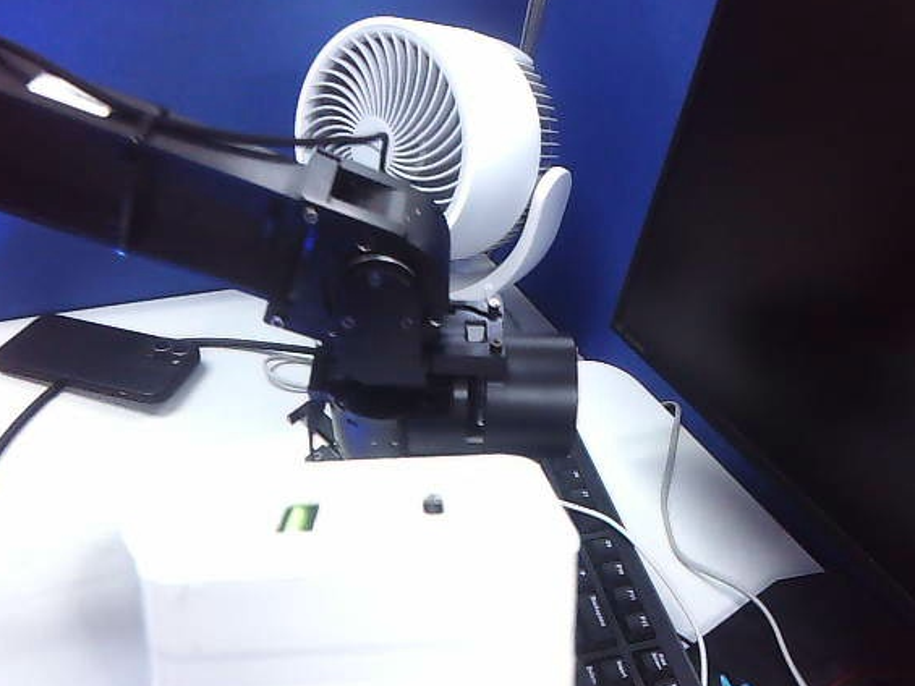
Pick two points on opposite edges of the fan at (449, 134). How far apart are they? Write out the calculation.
Actual size ≈ 24.7 cm
Edges: (348, 27), (551, 241)
Size in pixels = √((551 − 348)² + (241 − 27)²) = 295 px
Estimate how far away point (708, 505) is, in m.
0.611
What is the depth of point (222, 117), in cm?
69.6
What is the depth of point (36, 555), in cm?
53.5
